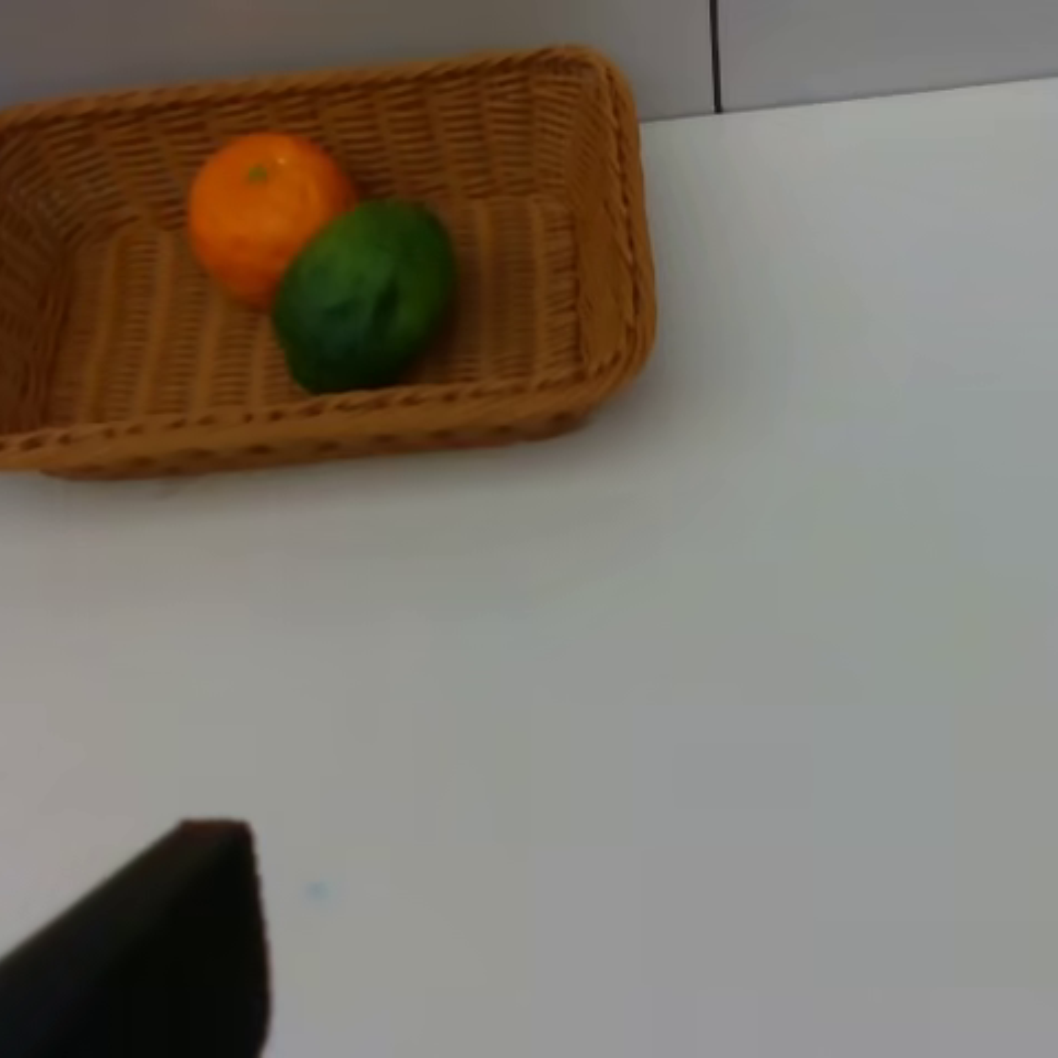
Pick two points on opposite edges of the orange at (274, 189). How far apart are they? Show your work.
Real span ≈ 7.1 cm
Opposite edges: (207, 267), (314, 144)
Apparent span = √((314 − 207)² + (267 − 144)²) = 163 px
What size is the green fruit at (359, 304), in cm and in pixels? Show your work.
Real span ≈ 8.7 cm
Opposite edges: (294, 375), (438, 220)
Apparent span = √((438 − 294)² + (375 − 220)²) = 212 px
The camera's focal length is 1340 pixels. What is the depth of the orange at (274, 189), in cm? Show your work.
Depth = focal length × real span / apparent span = 1340 × 7.1 / 163 = 58.4 cm
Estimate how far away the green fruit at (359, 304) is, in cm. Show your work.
Depth = focal length × real span / apparent span = 1340 × 8.7 / 212 = 55.0 cm
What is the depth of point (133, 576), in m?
0.552
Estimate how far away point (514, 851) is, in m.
0.481
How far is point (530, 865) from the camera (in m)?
0.478
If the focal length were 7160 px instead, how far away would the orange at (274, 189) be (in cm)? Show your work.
Depth = focal length × real span / apparent span = 7160 × 7.1 / 163 = 311.9 cm
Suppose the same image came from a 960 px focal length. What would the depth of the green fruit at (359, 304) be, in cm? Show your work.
Depth = focal length × real span / apparent span = 960 × 8.7 / 212 = 39.4 cm
